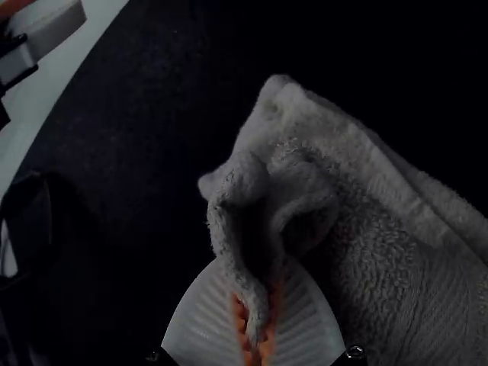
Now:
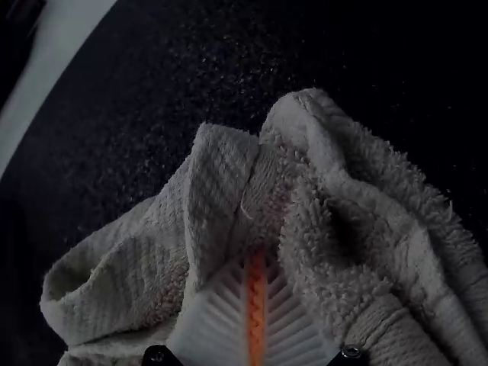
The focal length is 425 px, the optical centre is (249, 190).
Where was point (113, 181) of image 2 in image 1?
[165, 133]
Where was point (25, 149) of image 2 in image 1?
[53, 129]
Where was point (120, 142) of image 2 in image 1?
[164, 108]
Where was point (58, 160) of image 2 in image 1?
[101, 130]
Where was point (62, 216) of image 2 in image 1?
[117, 166]
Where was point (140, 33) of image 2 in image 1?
[160, 35]
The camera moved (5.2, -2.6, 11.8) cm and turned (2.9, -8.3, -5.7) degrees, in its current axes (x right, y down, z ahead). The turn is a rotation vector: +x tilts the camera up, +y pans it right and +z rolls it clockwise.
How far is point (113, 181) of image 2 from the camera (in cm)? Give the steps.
Match in image 1: (165, 133)
Lens distortion: too large to triangulate
Depth ≈ 19.3 cm
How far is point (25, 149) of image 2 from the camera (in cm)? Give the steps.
Match in image 1: (53, 129)
Lens distortion: too large to triangulate
Depth ≈ 31.9 cm
